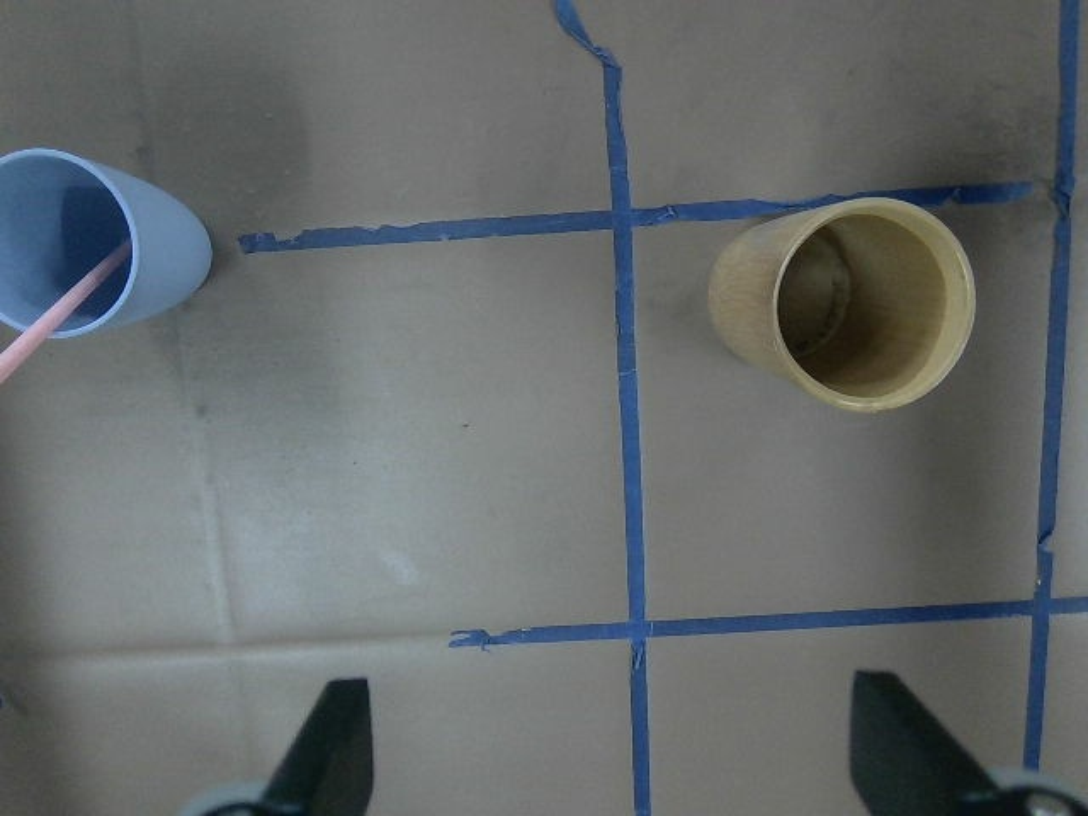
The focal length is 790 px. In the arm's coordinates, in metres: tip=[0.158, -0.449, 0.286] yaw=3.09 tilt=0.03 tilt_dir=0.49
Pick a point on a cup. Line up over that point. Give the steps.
Cup: pixel (847, 298)
Going straight down, the gripper lands at: (585, 453)
Error right in the picture: about 0.140 m
Error up in the picture: about 0.086 m
Picture right, in the arm's axes = (cos(yaw), sin(yaw)) = (cos(3.09), sin(3.09)) = (-0.999, 0.052)
Picture up, in the arm's axes = (-sin(yaw), cos(yaw)) = (-0.052, -0.999)
Move = error right * picture right + error up * picture up = 0.140 * (-0.999, 0.052) + 0.086 * (-0.052, -0.999) = (-0.144, -0.079) m
Target = tip + move = (0.158, -0.449) + (-0.144, -0.079) = (0.014, -0.528) m
Distance to move = sqrt((-0.144)^2 + (-0.079)^2) = 0.164 m
Lined up to begin with (within 0.02 m)? 0.164 >= 0.02, so no
